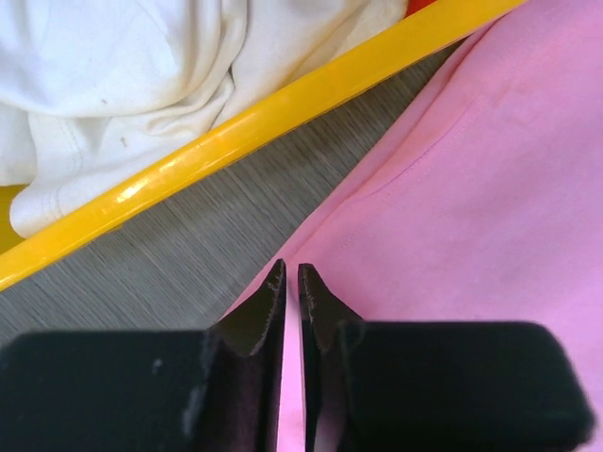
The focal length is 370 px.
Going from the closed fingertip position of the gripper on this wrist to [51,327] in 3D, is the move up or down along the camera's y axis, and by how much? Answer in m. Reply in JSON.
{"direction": "down", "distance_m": 0.041}

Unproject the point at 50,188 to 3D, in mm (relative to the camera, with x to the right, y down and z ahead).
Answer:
(-110, -17, 159)

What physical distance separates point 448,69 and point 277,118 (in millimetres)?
93

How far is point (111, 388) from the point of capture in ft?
0.101

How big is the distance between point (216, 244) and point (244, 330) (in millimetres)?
116

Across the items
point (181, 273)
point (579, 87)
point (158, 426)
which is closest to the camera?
point (158, 426)

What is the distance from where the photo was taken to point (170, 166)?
0.120 m

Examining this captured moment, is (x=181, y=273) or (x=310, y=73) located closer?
(x=310, y=73)

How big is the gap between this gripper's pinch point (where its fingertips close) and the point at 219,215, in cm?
6.2

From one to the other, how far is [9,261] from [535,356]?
0.541 ft

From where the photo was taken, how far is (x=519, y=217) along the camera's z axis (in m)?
0.172

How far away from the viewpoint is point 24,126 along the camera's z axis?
6.83 inches

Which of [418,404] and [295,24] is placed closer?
[418,404]

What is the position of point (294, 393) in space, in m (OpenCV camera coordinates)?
(-0.004, 0.089, 0.197)

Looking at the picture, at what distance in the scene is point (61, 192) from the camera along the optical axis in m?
0.157

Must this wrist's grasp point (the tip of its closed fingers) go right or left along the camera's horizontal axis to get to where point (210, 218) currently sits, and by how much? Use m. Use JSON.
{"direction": "left", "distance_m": 0.044}

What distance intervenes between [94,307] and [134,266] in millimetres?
38

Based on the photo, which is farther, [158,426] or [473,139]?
[473,139]

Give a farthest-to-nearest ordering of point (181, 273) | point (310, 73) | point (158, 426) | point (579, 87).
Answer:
point (181, 273) > point (579, 87) > point (310, 73) > point (158, 426)

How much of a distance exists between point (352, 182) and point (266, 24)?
80 millimetres

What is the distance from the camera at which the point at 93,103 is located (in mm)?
149

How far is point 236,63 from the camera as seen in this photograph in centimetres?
13.7

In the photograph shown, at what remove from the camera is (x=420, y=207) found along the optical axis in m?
0.177

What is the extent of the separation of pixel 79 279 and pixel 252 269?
102mm

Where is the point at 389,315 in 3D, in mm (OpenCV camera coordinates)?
(45, 45, 190)

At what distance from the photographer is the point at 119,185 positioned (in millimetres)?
125

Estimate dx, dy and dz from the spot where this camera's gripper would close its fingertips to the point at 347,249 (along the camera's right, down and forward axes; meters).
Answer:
(0.026, -0.008, 0.035)
